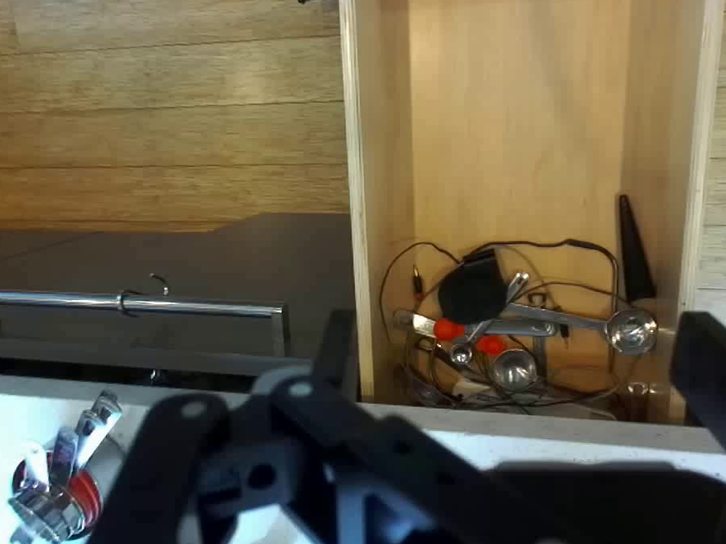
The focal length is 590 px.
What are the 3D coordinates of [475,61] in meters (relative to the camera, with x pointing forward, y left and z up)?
(0.492, -0.095, 0.178)

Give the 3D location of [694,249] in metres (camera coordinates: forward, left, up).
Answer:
(0.410, -0.239, 0.017)

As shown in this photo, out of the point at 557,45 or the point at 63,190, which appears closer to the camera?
the point at 557,45

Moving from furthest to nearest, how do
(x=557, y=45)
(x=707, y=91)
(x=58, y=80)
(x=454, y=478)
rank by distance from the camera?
(x=58, y=80), (x=557, y=45), (x=707, y=91), (x=454, y=478)

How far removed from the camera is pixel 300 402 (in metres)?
0.11

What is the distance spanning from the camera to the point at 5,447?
1.730ft

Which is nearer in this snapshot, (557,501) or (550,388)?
(557,501)

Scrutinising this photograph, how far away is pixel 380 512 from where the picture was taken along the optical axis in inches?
3.60

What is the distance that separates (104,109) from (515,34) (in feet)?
3.91

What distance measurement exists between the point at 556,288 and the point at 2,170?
1497 millimetres

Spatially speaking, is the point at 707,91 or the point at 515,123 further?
the point at 515,123

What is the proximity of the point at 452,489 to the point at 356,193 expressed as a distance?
0.36m

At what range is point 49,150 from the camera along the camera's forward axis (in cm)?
148.3

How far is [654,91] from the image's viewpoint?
460 mm

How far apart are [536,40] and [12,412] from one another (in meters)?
0.53

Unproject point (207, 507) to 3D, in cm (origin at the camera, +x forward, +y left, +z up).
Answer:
(9.8, 2.5, -3.9)

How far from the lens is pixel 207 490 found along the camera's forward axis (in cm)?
9.8

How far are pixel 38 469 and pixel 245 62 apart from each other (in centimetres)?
101.0

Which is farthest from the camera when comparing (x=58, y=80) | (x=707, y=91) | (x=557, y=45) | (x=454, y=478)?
(x=58, y=80)

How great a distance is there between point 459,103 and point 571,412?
30.2 centimetres

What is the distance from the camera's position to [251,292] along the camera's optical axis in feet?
2.07

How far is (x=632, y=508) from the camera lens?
0.284 feet

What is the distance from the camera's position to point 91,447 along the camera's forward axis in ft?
1.58
